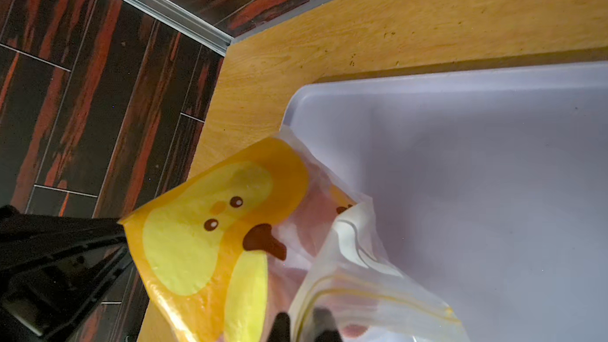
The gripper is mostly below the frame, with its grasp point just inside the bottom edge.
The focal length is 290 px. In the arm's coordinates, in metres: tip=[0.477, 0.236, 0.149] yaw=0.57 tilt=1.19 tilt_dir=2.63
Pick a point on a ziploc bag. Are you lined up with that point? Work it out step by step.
Ziploc bag: pixel (229, 239)
Going straight down, the gripper lands at: (473, 329)
Offset right in the picture ≈ -0.050 m
Offset up in the picture ≈ 0.035 m
Picture right, in the arm's axes = (cos(yaw), sin(yaw)) = (cos(0.57), sin(0.57)) = (0.842, 0.540)
Picture up, in the arm's axes = (-sin(yaw), cos(yaw)) = (-0.540, 0.842)
Move = offset right * picture right + offset up * picture up = -0.050 * (0.842, 0.540) + 0.035 * (-0.540, 0.842) = (-0.061, 0.002) m
New position = tip + move = (0.477, 0.236) + (-0.061, 0.002) = (0.416, 0.238) m
Length of the move = sqrt((-0.061)^2 + 0.002^2) = 0.061 m
Lined up (within 0.02 m)? 0.061 >= 0.02, so no
